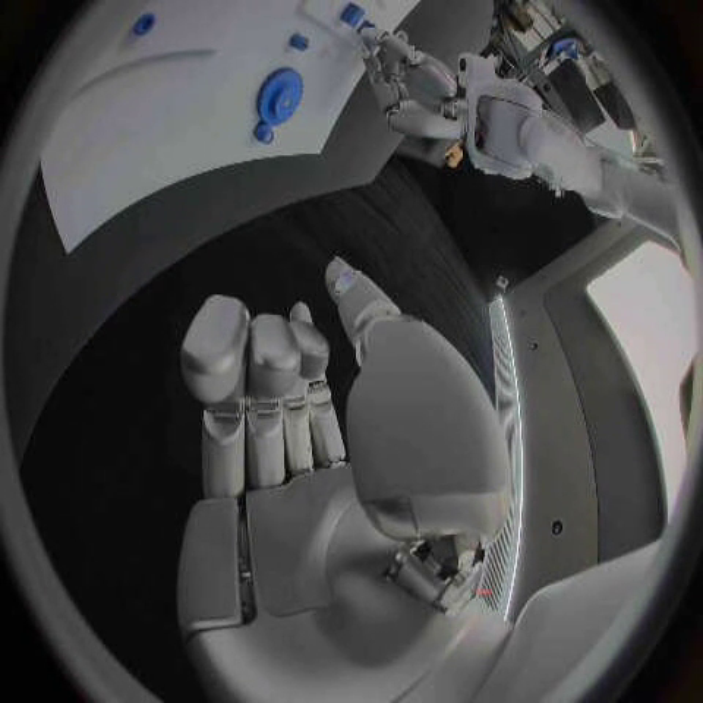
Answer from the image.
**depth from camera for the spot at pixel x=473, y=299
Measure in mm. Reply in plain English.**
Looking through the camera, the spot at pixel x=473, y=299 is about 2039 mm away.

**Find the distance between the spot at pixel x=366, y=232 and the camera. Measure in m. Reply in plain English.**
The distance from the camera to the spot at pixel x=366, y=232 is 1.143 m.

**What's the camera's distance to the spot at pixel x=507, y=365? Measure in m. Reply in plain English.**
The range from the camera to the spot at pixel x=507, y=365 is 1.677 m.

